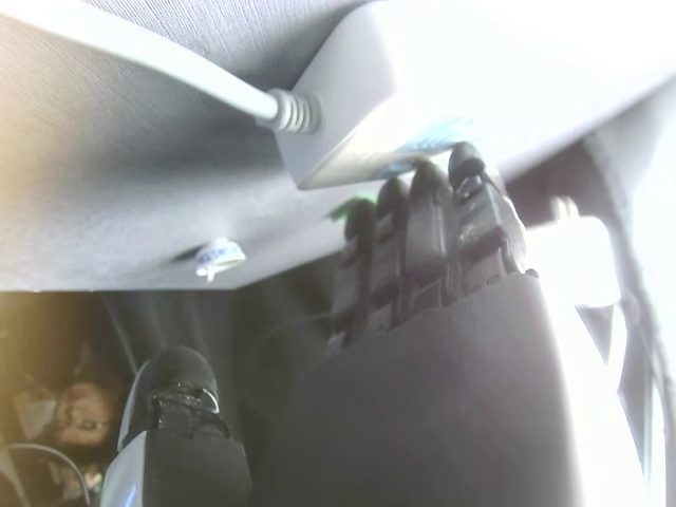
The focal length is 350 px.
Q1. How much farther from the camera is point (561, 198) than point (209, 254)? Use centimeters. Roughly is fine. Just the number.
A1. 37

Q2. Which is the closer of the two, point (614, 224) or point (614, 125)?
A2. point (614, 125)

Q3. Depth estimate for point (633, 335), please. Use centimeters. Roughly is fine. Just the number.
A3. 59

